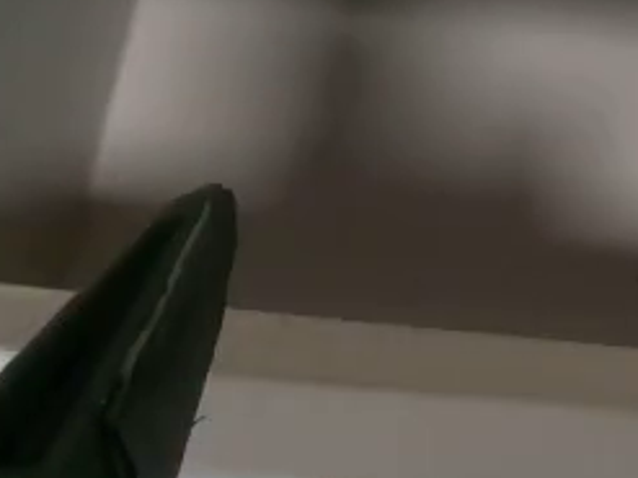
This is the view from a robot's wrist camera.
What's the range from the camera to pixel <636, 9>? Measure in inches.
14.7 in
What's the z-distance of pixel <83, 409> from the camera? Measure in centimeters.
8.7 cm
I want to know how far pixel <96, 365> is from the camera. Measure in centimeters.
9.4 cm
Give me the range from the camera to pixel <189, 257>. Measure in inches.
4.3 in
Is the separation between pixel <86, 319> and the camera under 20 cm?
Yes
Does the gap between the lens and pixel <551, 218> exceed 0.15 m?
Yes
